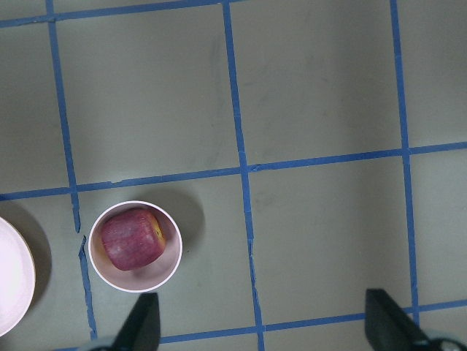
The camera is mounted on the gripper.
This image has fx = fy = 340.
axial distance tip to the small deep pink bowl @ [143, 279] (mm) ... 291
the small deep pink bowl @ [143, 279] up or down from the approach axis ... down
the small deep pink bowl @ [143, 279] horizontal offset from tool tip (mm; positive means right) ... -140
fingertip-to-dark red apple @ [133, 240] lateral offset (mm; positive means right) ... -142
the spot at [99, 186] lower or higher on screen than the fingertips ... higher
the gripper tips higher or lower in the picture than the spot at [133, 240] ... lower
